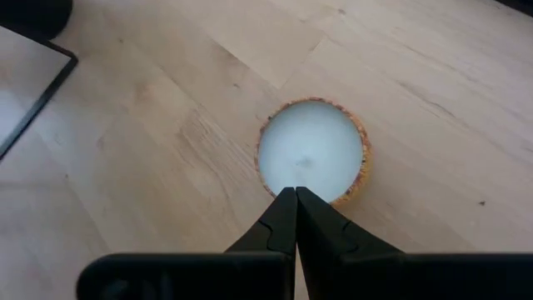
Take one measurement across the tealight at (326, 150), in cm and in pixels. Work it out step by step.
Real size ≈ 5.9 cm
Endpoints: (257, 141), (370, 157)
Size in pixels = √((370 - 257)² + (157 - 141)²) = 114 px
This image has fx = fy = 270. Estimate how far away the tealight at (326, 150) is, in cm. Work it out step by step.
Distance from the camera = focal length · real size / size in pixels = 270 · 5.9 / 114 = 14.0 cm
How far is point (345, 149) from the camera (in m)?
0.134
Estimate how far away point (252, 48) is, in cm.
19.9
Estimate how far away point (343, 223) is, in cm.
7.2
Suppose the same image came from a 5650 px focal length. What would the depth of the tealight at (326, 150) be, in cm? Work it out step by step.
Distance from the camera = focal length · real size / size in pixels = 5650 · 5.9 / 114 = 292.4 cm
